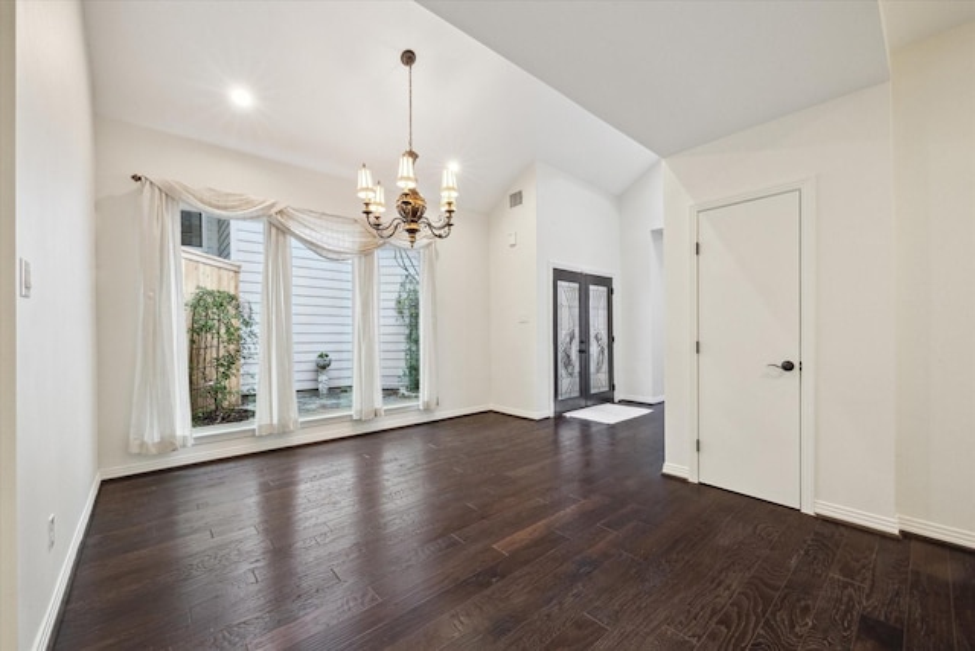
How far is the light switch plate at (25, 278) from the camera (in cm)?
143.2
